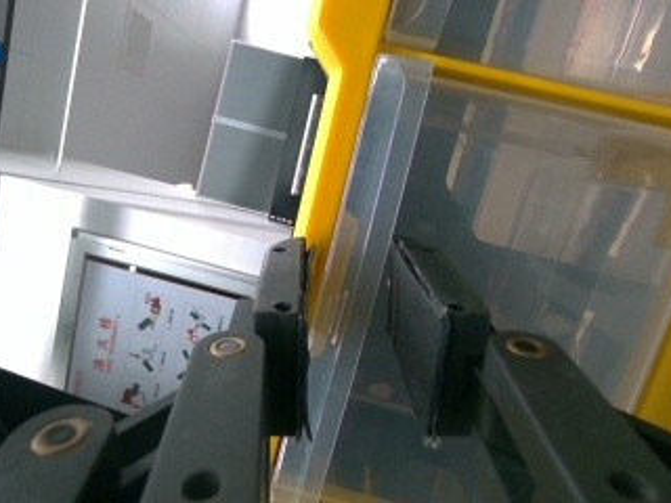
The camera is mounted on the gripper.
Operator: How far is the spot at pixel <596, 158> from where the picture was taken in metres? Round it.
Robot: 0.1 meters
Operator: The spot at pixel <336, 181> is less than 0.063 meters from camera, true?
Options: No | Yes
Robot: No
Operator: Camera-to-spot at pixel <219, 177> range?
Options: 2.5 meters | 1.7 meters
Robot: 1.7 meters
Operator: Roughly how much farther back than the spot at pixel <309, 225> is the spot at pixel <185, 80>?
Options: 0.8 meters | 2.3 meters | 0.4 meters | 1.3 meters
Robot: 2.3 meters
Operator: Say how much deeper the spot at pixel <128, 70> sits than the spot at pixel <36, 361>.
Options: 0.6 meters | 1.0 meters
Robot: 0.6 meters
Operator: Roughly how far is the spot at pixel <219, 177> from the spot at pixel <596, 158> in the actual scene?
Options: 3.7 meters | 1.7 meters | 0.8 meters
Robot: 1.7 meters
